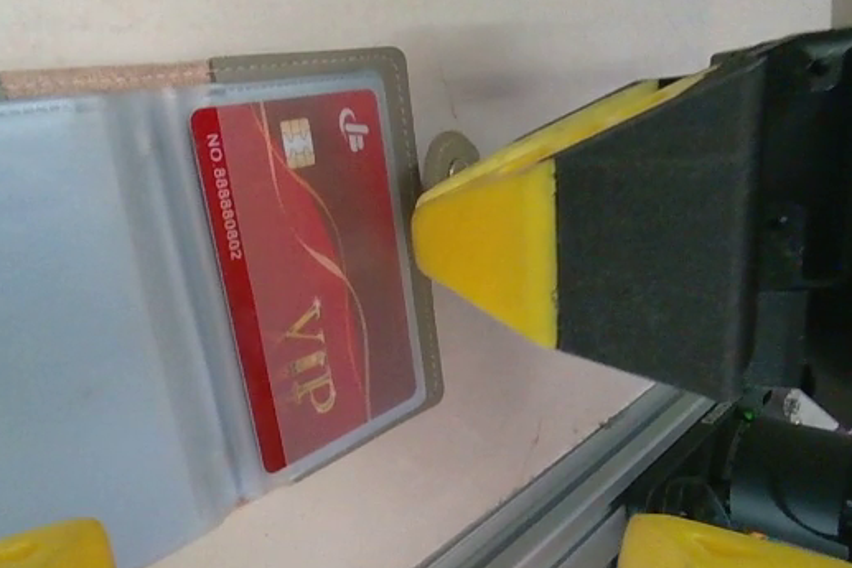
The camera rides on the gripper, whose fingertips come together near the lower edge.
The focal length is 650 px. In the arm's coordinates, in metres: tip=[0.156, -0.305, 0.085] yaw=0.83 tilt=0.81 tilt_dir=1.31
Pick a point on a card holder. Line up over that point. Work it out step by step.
Card holder: pixel (42, 333)
Spot straight below the gripper: (167, 450)
Error right in the image ≈ -0.024 m
Error up in the image ≈ 0.028 m
Image right, in the arm's axes = (cos(yaw), sin(yaw)) = (cos(0.83), sin(0.83)) = (0.675, 0.738)
Image up, in the arm's axes = (-sin(yaw), cos(yaw)) = (-0.738, 0.675)
Move = error right × image right + error up × image up = -0.024 × (0.675, 0.738) + 0.028 × (-0.738, 0.675) = (-0.037, 0.001) m
New position = tip + move = (0.156, -0.305) + (-0.037, 0.001) = (0.119, -0.304) m
Distance to move = √((-0.037)² + 0.001²) = 0.037 m
Lined up already (within 0.02 m)? 0.037 ≥ 0.02, so no
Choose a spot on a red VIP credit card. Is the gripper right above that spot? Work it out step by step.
Red VIP credit card: pixel (294, 168)
Spot straight below the gripper: (167, 450)
Error right in the image ≈ 0.032 m
Error up in the image ≈ 0.061 m
Image right, in the arm's axes = (cos(yaw), sin(yaw)) = (cos(0.83), sin(0.83)) = (0.675, 0.738)
Image up, in the arm's axes = (-sin(yaw), cos(yaw)) = (-0.738, 0.675)
Move = error right × image right + error up × image up = 0.032 × (0.675, 0.738) + 0.061 × (-0.738, 0.675) = (-0.023, 0.065) m
New position = tip + move = (0.156, -0.305) + (-0.023, 0.065) = (0.133, -0.240) m
Distance to move = √((-0.023)² + 0.065²) = 0.069 m
Lined up (within 0.02 m)? 0.069 ≥ 0.02, so no
